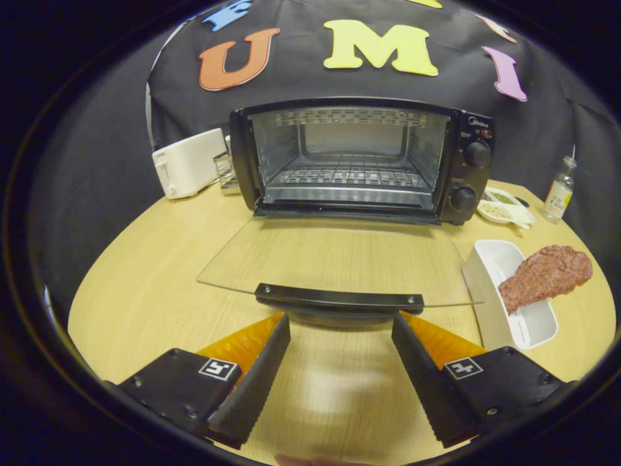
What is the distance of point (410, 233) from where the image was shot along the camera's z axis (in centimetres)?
26.7

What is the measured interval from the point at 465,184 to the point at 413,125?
13.1 centimetres

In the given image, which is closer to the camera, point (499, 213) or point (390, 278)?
point (390, 278)

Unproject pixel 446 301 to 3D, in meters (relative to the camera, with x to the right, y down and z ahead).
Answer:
(0.137, 0.083, 0.170)

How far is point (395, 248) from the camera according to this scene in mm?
248

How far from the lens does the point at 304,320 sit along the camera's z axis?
6.57 inches

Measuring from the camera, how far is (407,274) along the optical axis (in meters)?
0.209

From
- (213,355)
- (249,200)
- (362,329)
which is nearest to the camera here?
(213,355)

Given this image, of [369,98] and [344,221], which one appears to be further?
[344,221]

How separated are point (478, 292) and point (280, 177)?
338mm

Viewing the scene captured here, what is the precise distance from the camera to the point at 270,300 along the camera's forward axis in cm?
15.7

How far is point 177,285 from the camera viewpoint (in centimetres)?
22.8

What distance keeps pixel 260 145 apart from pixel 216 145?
0.337m

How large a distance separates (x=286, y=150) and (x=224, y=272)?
0.270 m

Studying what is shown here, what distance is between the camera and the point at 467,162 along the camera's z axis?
187 mm

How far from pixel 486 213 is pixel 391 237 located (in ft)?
0.675

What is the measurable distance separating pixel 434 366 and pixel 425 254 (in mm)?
195

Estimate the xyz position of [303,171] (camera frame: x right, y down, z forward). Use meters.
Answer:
(-0.016, -0.125, 0.360)

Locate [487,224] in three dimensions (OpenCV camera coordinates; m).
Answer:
(0.304, -0.020, 0.265)

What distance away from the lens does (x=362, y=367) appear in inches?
5.19

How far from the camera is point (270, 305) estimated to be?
158 millimetres

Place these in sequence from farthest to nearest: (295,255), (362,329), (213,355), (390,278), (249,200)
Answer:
(249,200)
(295,255)
(390,278)
(362,329)
(213,355)
